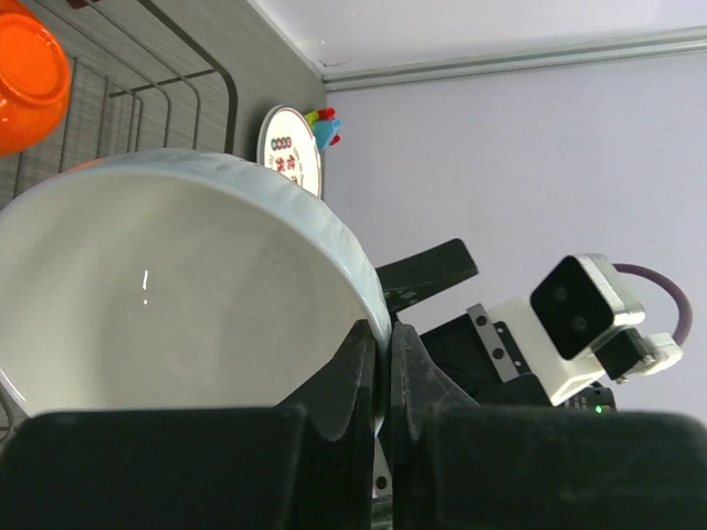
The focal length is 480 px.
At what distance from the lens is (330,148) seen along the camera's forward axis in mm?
981

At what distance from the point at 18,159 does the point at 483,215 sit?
2.279ft

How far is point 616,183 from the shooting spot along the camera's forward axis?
791 millimetres

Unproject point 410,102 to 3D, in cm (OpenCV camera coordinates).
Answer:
(11.3, -31.9, 92.9)

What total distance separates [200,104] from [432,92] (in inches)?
19.38

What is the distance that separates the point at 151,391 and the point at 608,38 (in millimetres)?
908

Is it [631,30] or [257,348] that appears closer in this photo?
[257,348]

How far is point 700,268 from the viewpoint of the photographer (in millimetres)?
739

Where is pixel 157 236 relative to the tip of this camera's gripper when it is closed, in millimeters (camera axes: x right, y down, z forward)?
(-74, -28, 16)

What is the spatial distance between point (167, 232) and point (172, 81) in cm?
44.0

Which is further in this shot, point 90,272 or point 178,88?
point 178,88

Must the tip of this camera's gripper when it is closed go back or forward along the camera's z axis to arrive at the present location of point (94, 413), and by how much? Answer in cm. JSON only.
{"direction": "back", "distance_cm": 11.4}

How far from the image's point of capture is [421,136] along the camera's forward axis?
917 mm

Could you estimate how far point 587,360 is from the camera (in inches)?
9.04

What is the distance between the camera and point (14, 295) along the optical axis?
0.148 metres

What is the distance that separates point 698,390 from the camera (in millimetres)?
730

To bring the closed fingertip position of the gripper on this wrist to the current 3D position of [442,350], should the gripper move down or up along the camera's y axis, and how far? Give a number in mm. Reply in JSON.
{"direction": "down", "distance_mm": 28}

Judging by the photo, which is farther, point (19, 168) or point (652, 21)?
point (652, 21)

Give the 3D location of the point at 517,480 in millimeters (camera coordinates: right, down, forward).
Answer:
(11, 14, 30)

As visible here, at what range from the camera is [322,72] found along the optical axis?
94.9 cm

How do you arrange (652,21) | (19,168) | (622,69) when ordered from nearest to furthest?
1. (19,168)
2. (652,21)
3. (622,69)

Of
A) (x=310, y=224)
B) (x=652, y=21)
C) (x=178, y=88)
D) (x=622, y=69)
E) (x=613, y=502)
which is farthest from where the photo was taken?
(x=622, y=69)

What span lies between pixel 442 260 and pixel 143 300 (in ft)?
0.471

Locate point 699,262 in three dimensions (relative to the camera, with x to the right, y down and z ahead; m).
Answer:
(0.571, -0.005, 0.740)

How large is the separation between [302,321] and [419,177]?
777 millimetres

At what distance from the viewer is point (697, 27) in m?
0.740

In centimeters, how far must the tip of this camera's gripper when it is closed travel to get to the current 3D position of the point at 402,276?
9.7
